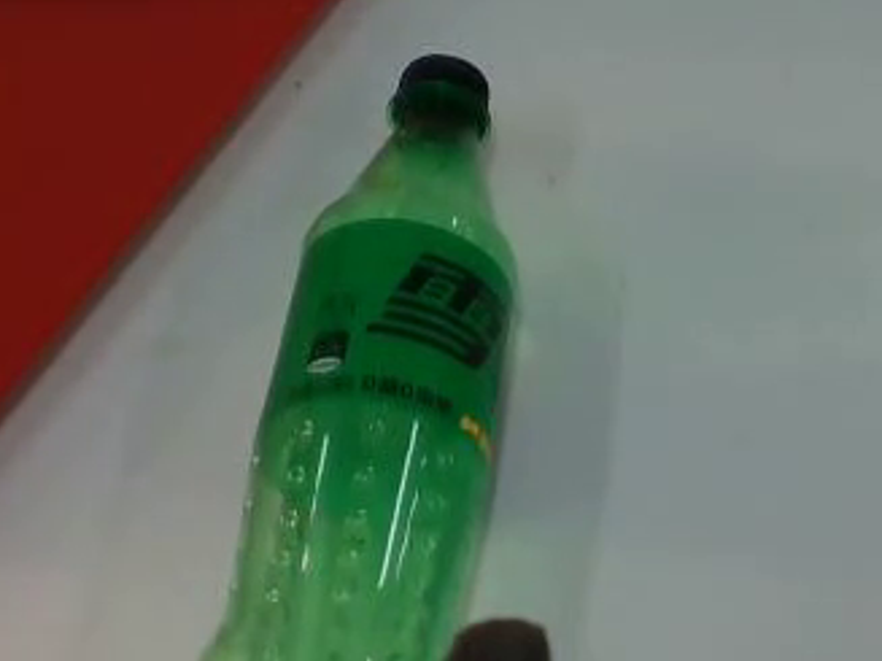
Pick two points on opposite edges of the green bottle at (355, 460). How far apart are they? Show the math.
Physical span ≈ 6.0 cm
Edges: (257, 435), (489, 496)
Apparent span = √((489 - 257)² + (496 - 435)²) = 240 px
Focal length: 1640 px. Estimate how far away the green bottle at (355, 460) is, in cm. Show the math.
Depth = focal length × physical span / apparent span = 1640 × 6.0 / 240 = 41.0 cm
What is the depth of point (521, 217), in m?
0.52
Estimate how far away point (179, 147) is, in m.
0.54
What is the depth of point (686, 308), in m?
0.50
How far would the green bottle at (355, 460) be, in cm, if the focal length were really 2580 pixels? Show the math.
Depth = focal length × physical span / apparent span = 2580 × 6.0 / 240 = 64.5 cm
